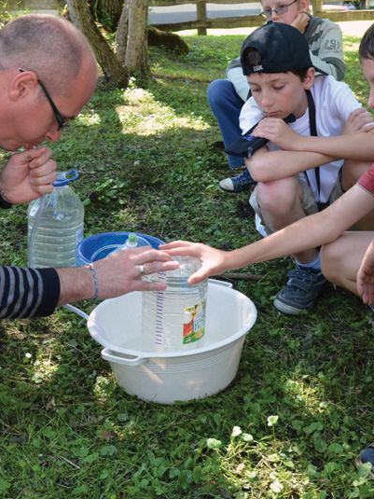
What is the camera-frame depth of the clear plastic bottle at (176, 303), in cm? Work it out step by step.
Opposite edges: (174, 257), (174, 351)
Real size across the view ≈ 34.0 cm
Apparent size = 351 - 257 = 94 px
Focal length ≈ 660 px
Depth = focal length * real size / apparent size = 660 * 34.0 / 94 = 238.7 cm
